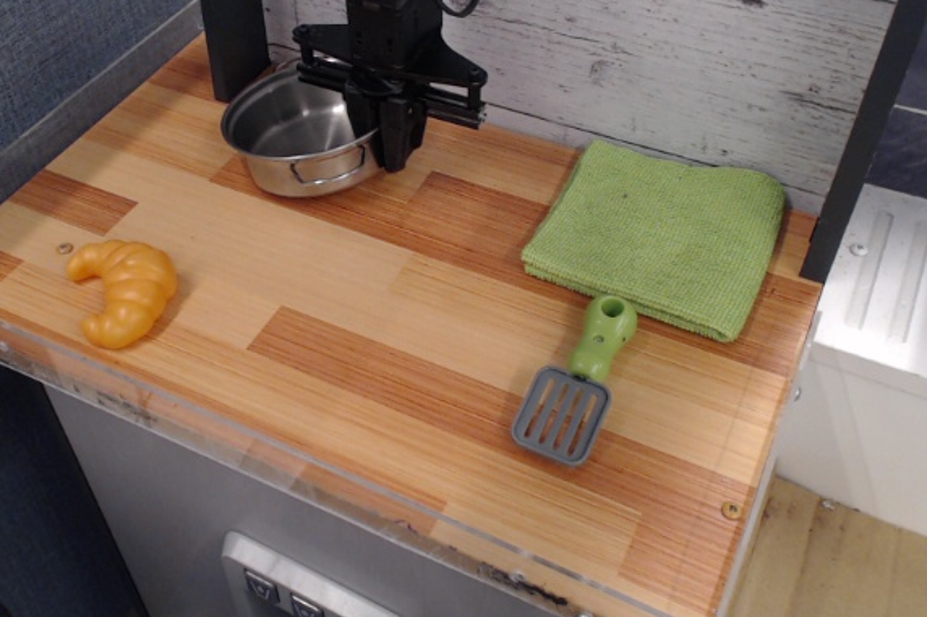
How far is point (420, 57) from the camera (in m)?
0.47
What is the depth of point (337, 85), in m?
0.50
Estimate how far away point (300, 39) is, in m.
0.48
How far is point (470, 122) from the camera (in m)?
0.47
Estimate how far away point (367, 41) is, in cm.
45.9
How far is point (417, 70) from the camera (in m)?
0.46
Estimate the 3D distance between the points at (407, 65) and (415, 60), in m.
0.005
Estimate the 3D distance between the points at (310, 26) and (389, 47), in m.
0.06
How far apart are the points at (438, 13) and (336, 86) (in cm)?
6.3
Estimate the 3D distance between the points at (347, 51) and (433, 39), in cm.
4.2
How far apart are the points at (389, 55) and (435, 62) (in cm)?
2.3
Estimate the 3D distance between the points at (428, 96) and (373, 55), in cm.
3.5
